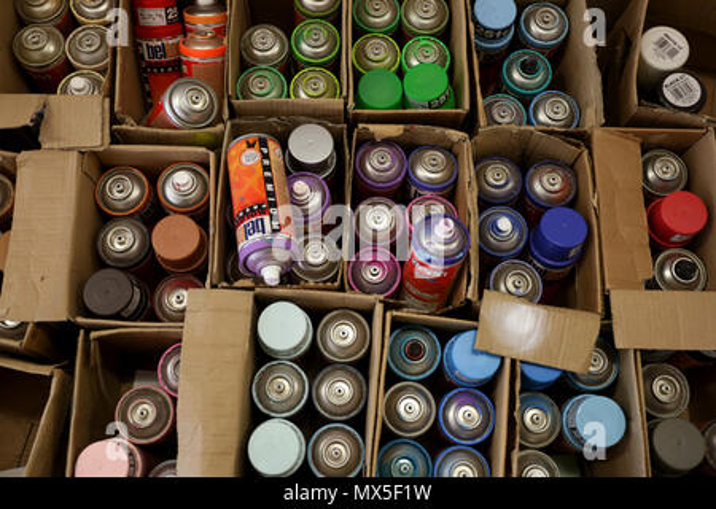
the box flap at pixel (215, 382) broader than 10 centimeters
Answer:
No.
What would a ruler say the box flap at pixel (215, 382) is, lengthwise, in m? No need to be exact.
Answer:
About 0.20 meters.
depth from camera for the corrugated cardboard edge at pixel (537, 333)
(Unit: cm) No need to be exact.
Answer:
About 86 centimeters.
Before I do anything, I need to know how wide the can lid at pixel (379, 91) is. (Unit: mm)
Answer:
About 55 millimeters.
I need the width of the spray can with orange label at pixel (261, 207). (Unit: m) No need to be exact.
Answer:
About 0.06 meters.
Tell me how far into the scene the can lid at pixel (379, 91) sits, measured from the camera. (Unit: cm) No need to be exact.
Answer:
About 96 centimeters.
